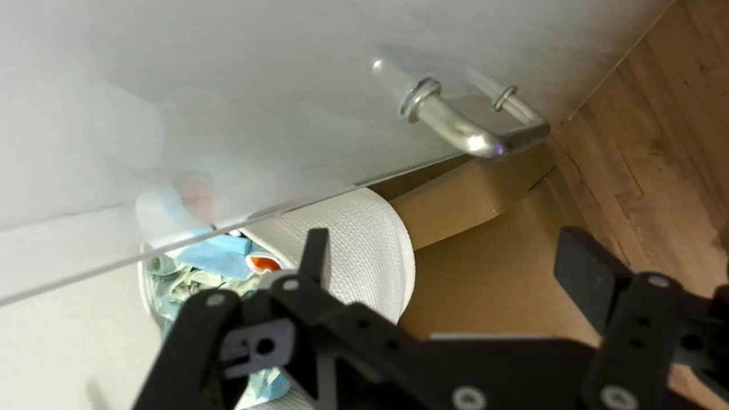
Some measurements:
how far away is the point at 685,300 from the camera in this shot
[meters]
Close to 0.112 m.
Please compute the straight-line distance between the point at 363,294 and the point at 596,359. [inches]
It's about 21.6 in.
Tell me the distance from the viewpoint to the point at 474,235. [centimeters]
Roughly 100.7 cm from the viewpoint.
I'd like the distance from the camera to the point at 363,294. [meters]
About 0.618 m from the camera.
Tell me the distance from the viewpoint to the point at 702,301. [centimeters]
It's roughly 11.7 cm from the lens.
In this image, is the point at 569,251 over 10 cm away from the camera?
yes
